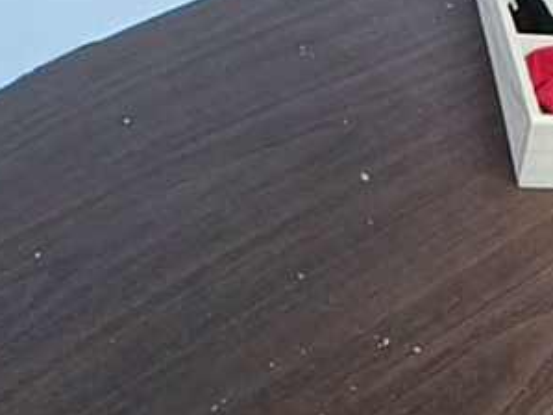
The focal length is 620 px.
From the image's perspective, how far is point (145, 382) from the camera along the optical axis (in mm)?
287

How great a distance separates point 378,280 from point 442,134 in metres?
0.123

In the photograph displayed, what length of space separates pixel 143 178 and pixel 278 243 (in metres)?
0.107

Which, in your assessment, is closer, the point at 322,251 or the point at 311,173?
the point at 322,251

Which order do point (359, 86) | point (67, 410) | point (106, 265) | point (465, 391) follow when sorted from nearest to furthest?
point (465, 391), point (67, 410), point (106, 265), point (359, 86)

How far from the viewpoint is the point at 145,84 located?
0.466 m

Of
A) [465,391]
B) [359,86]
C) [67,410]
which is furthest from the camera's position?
[359,86]

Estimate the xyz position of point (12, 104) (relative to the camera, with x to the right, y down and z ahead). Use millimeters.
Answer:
(-217, -86, 478)

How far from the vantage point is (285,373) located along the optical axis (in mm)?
280

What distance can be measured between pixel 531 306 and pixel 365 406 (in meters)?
0.099

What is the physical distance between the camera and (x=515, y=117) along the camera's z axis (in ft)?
1.153

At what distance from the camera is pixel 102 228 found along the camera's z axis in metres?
0.363

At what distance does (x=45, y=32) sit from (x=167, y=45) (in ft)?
0.364

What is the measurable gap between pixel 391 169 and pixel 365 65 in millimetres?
114

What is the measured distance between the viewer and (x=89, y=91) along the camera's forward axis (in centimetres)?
47.0

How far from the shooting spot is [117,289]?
1.081ft

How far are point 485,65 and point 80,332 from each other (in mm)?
328

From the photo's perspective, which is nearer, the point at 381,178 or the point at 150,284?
the point at 150,284

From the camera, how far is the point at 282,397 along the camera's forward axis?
0.272 meters

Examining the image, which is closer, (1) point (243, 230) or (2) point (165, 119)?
(1) point (243, 230)

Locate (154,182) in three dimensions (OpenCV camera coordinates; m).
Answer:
(-0.076, -0.016, 0.385)

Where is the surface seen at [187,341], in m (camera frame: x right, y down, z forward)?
(-0.045, 0.065, 0.300)

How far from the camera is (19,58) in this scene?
0.501m
